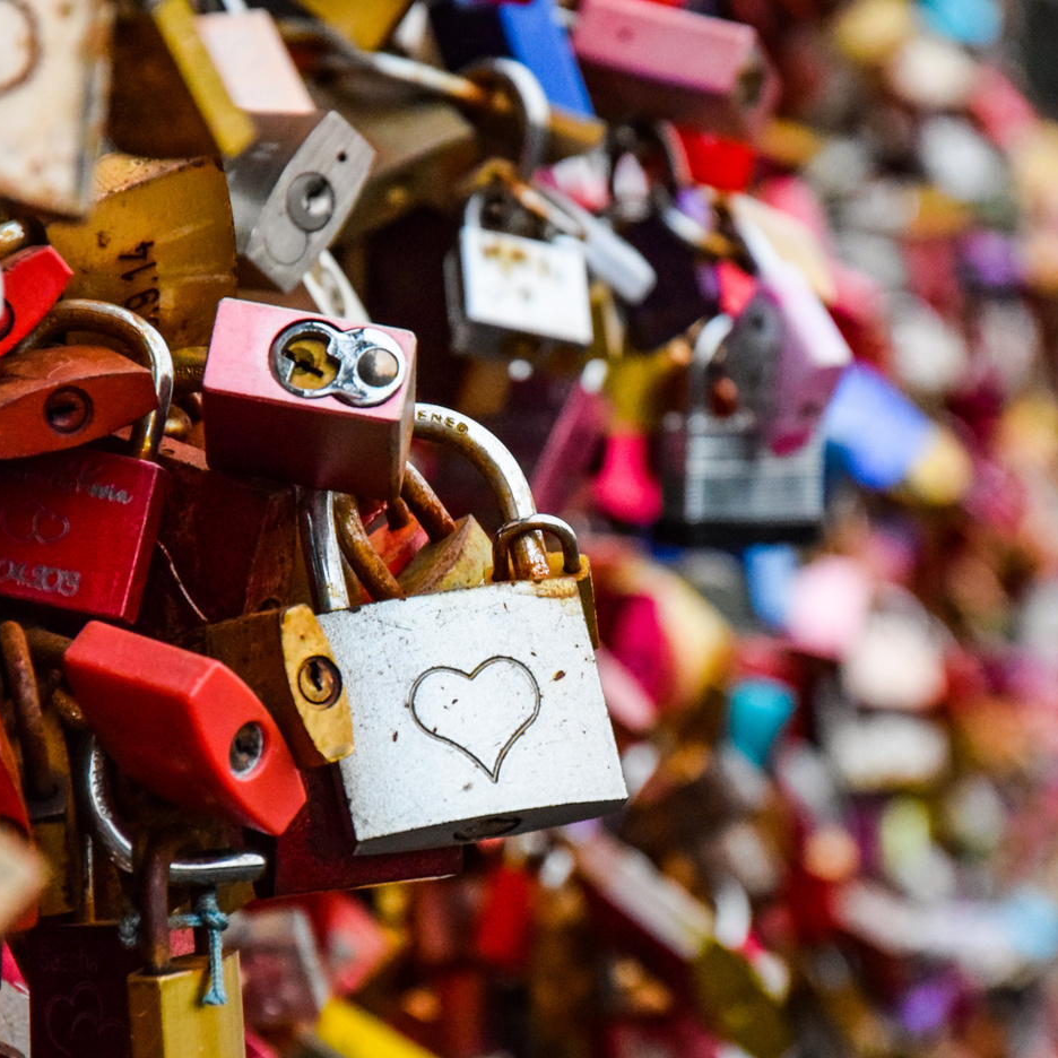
- the square padlock at <309, 399> est. width: 0.035 meters
- the silver padlock at <466, 687> width, estimated: 0.040 meters
- max dimension of the silver padlock at <466, 687>: 0.071 meters
- spatial distance the purple padlock at <785, 357> to the red padlock at <76, 502>: 0.191 meters
- foreground pick, the purple padlock at <785, 357> vs the silver padlock at <466, 687>: the silver padlock
